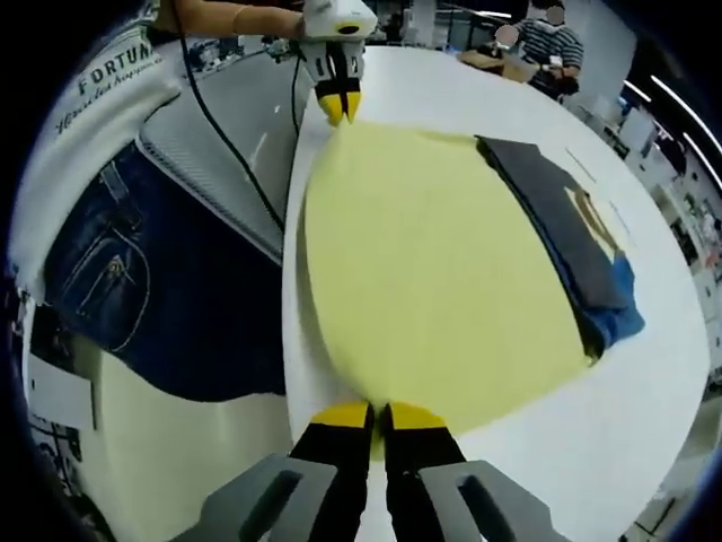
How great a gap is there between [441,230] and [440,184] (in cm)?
6.8

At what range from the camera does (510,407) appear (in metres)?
0.141

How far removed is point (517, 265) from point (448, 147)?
194 millimetres

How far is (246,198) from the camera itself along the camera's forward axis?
7.15 inches

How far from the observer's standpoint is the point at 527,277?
0.615 feet

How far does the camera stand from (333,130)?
298mm

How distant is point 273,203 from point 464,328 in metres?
0.215

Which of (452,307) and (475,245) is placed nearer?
(452,307)

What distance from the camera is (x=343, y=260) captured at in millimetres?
180

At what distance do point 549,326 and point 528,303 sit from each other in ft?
0.101

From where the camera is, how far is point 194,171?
12.4 cm

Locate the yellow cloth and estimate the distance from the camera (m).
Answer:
(429,271), 0.186 m

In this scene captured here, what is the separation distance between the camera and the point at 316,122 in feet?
1.027

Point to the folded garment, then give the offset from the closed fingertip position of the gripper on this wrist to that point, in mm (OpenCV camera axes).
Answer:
(558, 213), offset (225, -151, 97)

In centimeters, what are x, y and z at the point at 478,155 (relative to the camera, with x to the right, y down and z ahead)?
(14.8, -18.7, 27.2)

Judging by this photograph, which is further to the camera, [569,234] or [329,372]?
[569,234]

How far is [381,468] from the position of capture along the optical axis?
12.7 cm

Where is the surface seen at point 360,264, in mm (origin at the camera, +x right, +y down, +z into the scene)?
(-9, -19, 183)

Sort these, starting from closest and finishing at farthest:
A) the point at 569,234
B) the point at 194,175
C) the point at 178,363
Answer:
the point at 194,175 < the point at 178,363 < the point at 569,234
